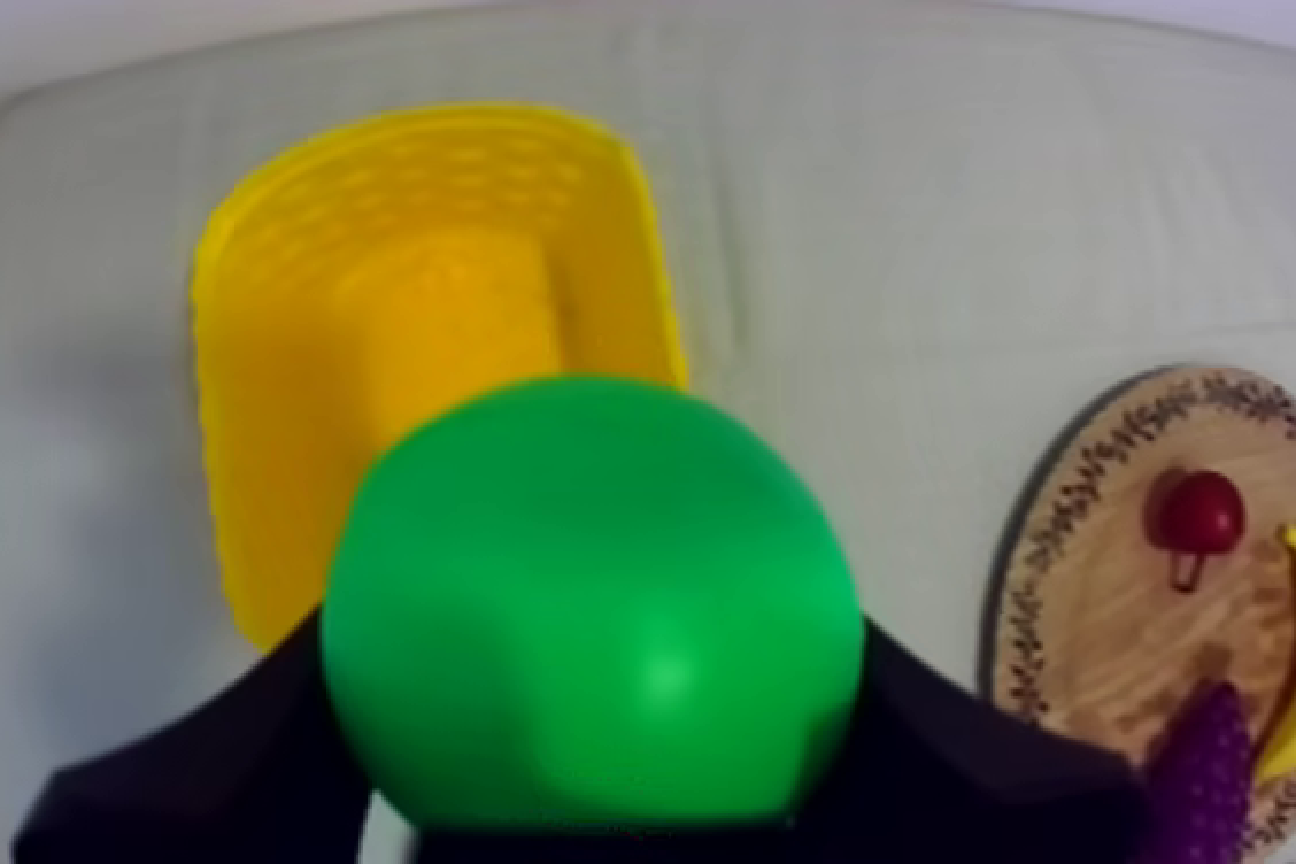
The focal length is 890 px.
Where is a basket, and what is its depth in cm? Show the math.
Location: (288, 460)
Edges: (205, 446), (642, 170)
Apparent size = √((642 − 205)² + (446 − 170)²) = 517 px
Physical size ≈ 20.5 cm
Depth = focal length × physical size ÷ apparent size = 890 × 20.5 ÷ 517 = 35.3 cm
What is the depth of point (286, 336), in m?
0.41
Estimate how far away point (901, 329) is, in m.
0.45
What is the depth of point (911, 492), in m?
0.44
